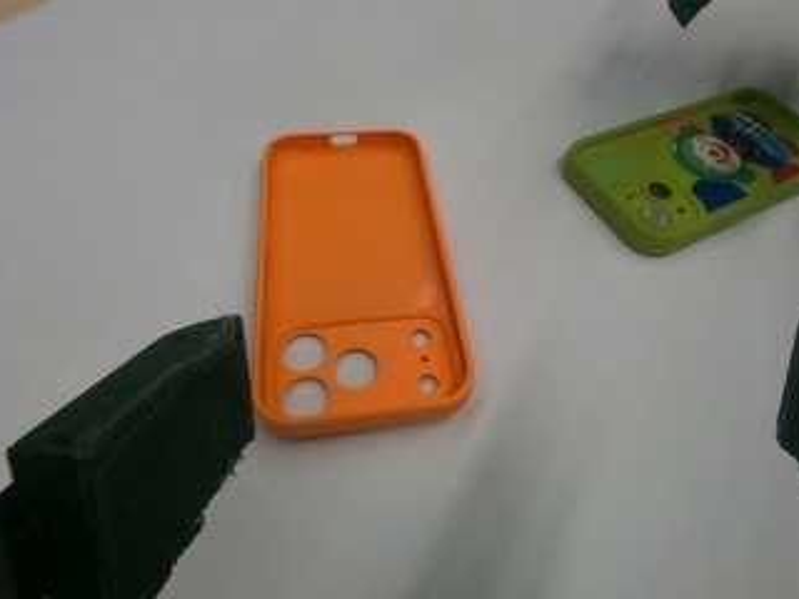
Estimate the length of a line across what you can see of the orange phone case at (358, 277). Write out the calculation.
Actual size ≈ 7.7 cm
Opposite edges: (258, 292), (451, 265)
Size in the image = √((451 − 258)² + (292 − 265)²) = 195 px
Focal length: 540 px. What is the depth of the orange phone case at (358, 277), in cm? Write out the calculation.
Depth = focal length × actual size ÷ size in the image = 540 × 7.7 ÷ 195 = 21.3 cm
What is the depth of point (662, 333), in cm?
22.9
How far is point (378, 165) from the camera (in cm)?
26.8
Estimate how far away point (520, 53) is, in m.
0.349
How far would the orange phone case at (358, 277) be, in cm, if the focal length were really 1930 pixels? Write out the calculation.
Depth = focal length × actual size ÷ size in the image = 1930 × 7.7 ÷ 195 = 76.2 cm
